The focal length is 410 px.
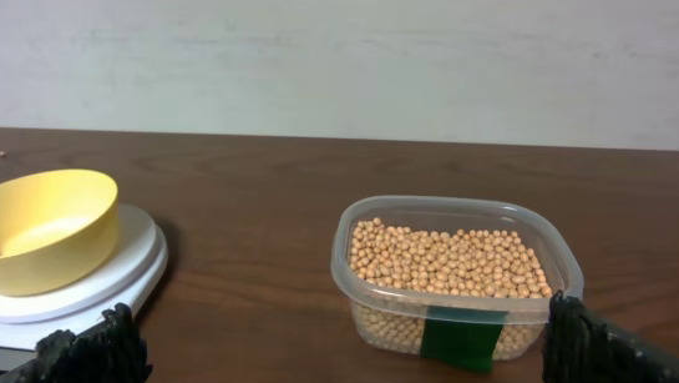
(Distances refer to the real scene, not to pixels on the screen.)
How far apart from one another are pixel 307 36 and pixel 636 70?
17.35 inches

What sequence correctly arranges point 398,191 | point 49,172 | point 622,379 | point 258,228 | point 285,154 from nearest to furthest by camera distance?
point 622,379, point 49,172, point 258,228, point 398,191, point 285,154

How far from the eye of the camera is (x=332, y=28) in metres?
0.547

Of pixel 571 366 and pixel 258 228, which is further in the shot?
pixel 258 228

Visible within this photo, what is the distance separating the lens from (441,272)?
0.278 meters

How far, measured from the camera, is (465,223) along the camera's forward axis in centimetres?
32.7

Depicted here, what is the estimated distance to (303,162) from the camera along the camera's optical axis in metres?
0.554

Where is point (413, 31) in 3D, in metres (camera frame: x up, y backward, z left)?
(0.211, -0.541, -0.097)

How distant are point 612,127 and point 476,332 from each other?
0.484 meters

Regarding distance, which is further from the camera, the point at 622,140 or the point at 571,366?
the point at 622,140

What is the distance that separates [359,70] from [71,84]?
1.449 ft

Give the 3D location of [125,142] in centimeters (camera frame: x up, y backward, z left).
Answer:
(7.4, -61.4, 32.8)

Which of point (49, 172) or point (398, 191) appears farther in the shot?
point (398, 191)

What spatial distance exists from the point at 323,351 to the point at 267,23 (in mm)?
439

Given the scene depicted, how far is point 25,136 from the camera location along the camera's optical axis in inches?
25.17

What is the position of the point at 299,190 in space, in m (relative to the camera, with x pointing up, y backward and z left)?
(0.001, -0.489, 0.048)

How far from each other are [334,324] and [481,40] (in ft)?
1.393

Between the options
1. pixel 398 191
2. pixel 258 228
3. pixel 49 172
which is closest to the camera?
pixel 49 172

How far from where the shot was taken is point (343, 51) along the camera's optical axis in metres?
0.561

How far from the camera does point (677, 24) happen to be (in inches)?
20.10

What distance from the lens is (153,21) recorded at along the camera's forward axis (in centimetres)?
56.0

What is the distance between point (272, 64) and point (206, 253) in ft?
1.016

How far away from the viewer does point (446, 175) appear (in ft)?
1.724
